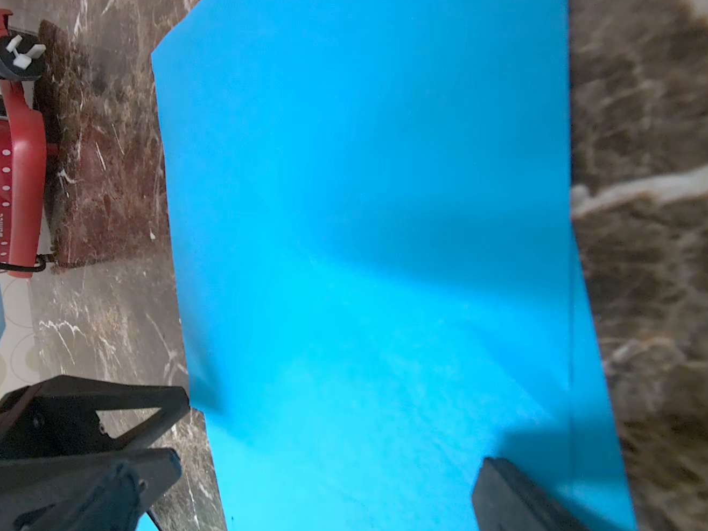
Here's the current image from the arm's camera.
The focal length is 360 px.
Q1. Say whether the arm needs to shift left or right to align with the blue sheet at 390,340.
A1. right

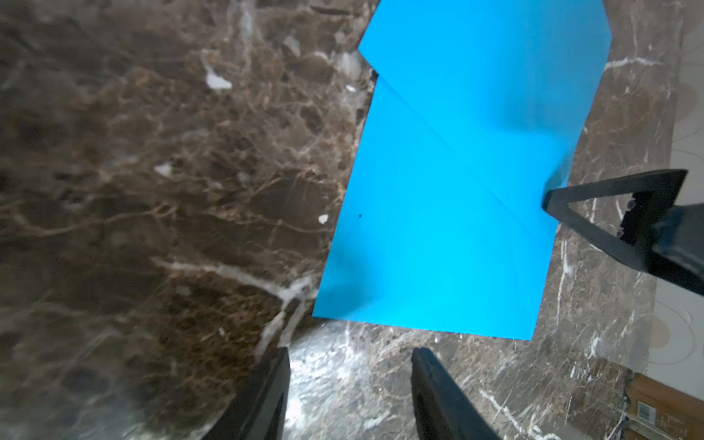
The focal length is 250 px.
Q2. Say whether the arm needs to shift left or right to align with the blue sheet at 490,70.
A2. right

